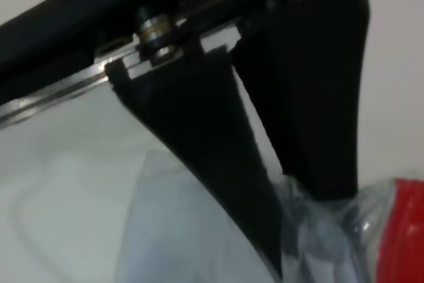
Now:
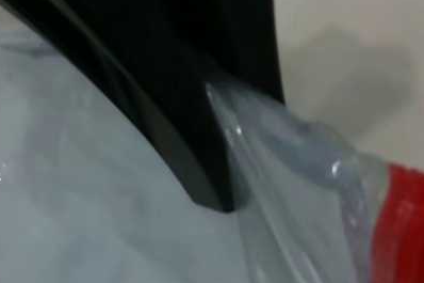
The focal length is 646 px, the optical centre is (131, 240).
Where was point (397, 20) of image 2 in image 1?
out of view
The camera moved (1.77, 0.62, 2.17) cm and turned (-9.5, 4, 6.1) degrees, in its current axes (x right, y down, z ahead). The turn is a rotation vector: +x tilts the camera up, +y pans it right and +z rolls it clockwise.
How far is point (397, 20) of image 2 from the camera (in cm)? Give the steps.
Same point in image 1: out of view, so can't triangulate
Estimated depth: about 29.1 cm
